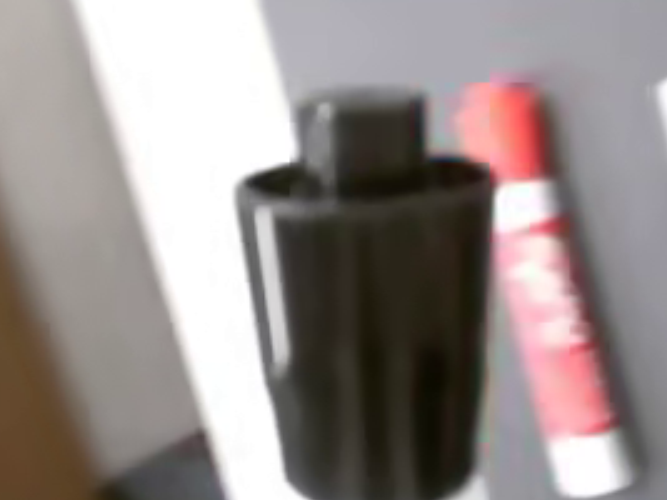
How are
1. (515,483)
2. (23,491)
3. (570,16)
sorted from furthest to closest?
(23,491) > (515,483) > (570,16)

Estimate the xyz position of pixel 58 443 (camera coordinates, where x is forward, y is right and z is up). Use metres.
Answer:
(0.717, -0.221, -0.157)

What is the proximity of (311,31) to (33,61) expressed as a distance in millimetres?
458

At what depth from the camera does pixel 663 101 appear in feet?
0.706

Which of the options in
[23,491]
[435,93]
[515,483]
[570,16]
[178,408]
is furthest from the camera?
[178,408]

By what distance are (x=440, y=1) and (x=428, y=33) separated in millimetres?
11

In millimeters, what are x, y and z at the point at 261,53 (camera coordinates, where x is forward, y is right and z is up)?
(335, -27, 74)

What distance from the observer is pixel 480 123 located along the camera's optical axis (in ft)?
0.789

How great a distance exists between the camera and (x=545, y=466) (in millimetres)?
289

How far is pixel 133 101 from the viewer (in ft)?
1.387

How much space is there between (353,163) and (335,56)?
24.9 cm

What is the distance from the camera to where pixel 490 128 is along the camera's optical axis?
0.238m

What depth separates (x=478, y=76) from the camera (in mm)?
258

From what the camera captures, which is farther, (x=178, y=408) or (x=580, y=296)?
(x=178, y=408)

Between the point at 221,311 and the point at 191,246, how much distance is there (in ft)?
0.115

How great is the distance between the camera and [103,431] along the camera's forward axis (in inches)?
29.15

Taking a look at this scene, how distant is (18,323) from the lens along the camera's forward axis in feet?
2.286

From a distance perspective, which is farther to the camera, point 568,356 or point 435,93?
point 435,93

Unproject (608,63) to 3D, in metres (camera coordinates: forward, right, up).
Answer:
(0.224, 0.072, 0.049)

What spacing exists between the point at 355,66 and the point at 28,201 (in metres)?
0.473

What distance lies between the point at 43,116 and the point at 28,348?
0.599ft

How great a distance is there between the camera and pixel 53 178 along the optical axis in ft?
2.335
